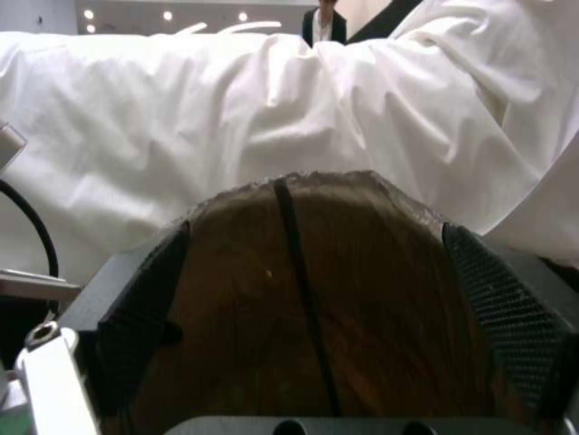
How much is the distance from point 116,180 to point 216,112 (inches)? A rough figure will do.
5 inches.
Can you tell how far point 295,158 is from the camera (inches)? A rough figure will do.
13 inches.
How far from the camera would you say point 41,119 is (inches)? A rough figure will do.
12 inches.
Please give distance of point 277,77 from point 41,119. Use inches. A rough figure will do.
10 inches.
